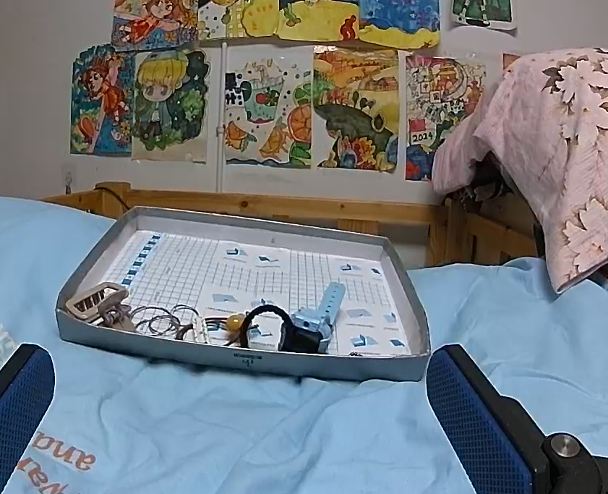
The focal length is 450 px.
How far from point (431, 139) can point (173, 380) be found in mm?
1117

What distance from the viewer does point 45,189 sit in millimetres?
1388

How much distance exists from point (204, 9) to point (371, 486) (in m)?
1.369

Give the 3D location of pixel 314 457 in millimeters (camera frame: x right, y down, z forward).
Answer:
(11, 136, 266)

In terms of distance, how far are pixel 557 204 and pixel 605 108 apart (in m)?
0.167

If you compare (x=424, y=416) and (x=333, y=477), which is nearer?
(x=333, y=477)

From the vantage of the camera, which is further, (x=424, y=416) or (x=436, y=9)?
(x=436, y=9)

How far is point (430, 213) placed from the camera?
1256mm

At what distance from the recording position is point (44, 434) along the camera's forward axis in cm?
24.1

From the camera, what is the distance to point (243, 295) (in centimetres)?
48.1

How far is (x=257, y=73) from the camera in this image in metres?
1.259

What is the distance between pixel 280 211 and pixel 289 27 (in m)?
0.556

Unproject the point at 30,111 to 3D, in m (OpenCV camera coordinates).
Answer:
(-0.976, -0.488, 1.336)

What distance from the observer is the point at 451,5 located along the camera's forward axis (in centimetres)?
117.1

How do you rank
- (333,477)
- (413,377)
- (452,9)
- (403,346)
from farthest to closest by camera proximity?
(452,9) → (403,346) → (413,377) → (333,477)

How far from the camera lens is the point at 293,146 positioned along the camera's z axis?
129.6 cm

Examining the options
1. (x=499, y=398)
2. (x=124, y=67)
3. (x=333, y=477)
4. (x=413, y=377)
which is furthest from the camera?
(x=124, y=67)

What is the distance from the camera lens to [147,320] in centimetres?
41.6

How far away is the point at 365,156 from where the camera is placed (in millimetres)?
1286

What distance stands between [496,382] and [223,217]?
40.2 centimetres

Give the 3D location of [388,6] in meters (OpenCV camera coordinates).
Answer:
(0.277, -0.711, 1.188)

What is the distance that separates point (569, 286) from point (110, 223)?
23.45 inches

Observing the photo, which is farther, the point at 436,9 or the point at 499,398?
the point at 436,9
